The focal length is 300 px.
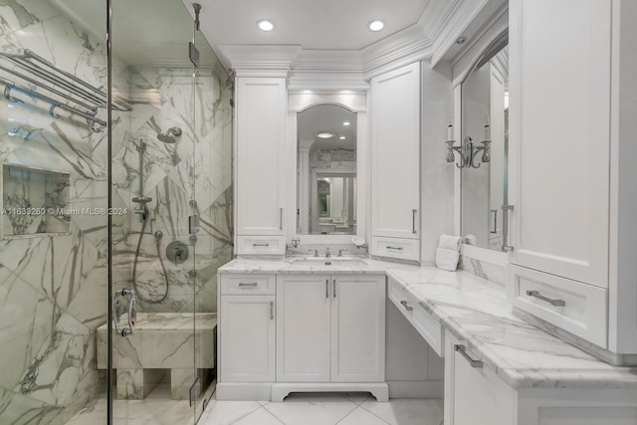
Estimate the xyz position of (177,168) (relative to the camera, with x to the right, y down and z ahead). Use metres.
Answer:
(-0.84, -0.26, 1.79)

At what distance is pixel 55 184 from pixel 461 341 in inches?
63.7

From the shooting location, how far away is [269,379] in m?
2.10

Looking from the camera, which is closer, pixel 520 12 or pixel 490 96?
pixel 520 12

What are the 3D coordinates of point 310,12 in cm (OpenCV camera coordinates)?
(-6, -135, 201)

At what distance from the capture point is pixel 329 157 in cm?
271

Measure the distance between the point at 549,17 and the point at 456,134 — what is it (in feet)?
3.95

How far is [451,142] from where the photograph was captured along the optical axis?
204 cm

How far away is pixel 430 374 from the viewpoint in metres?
2.12

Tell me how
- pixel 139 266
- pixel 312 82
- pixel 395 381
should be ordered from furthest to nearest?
1. pixel 312 82
2. pixel 395 381
3. pixel 139 266

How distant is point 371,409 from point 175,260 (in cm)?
161

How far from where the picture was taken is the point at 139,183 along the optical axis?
147 centimetres

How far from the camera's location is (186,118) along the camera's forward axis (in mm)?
1869

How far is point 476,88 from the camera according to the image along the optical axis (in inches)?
76.7

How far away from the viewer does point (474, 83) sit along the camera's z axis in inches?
77.4

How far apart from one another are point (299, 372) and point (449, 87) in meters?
2.35

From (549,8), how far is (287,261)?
209 centimetres

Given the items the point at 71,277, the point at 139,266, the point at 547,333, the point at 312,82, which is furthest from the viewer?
the point at 312,82

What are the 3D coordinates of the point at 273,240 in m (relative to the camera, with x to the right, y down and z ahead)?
(-0.37, 0.23, 2.46)

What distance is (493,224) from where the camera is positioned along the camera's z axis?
69.8 inches

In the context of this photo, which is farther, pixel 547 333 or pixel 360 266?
pixel 360 266

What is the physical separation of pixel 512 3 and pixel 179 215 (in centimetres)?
194

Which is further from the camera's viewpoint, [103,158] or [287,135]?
[287,135]
